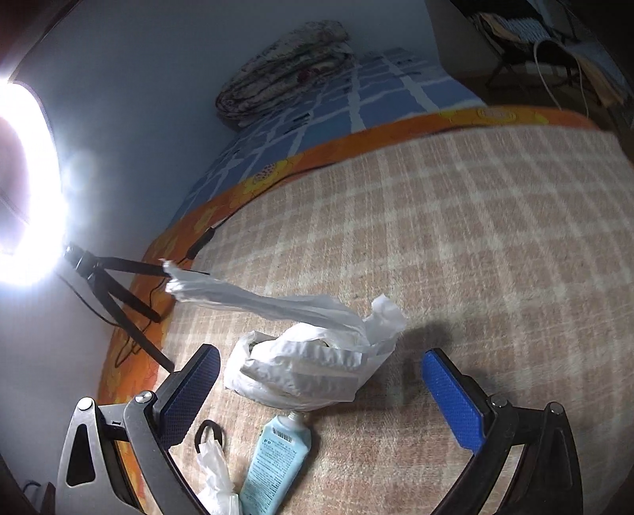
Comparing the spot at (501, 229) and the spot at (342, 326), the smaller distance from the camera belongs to the spot at (342, 326).
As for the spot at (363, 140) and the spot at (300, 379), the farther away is the spot at (363, 140).
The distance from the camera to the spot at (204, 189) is 72 centimeters.
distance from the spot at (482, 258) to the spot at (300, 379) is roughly 14 centimeters
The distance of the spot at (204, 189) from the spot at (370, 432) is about 82 centimeters.
